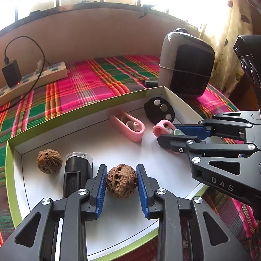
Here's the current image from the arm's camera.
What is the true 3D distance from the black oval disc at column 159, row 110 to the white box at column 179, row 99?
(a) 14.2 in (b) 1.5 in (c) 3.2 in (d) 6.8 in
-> b
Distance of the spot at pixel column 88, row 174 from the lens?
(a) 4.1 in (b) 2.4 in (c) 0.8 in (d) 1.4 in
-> a
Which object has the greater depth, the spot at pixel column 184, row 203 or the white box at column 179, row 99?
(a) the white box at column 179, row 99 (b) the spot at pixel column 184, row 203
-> a
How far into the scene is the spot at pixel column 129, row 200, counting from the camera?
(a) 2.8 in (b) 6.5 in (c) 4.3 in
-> c
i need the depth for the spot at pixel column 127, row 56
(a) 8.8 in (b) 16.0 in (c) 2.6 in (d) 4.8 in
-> b
